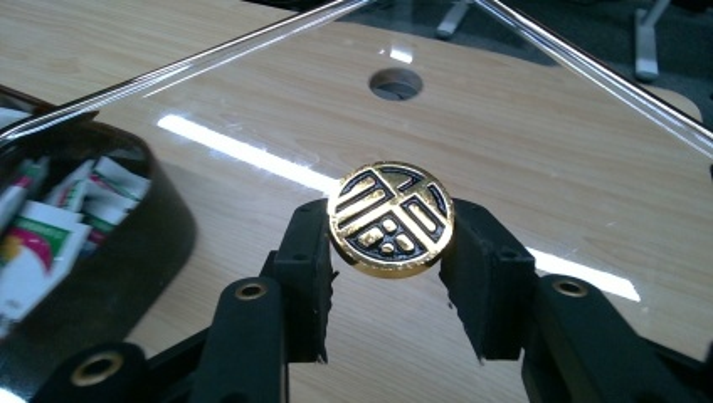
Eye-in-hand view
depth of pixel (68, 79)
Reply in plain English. 348 millimetres, roughly.
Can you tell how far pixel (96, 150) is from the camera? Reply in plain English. Its depth is about 242 millimetres.
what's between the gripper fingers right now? a round gold and black knob
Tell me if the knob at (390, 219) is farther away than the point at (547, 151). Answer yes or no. No
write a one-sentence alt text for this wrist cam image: A black two-finger gripper in front of a transparent panel over a light wood desk, with a dark container of packets on the left.
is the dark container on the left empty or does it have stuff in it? has packets in it
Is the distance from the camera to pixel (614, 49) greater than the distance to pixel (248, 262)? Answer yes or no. Yes
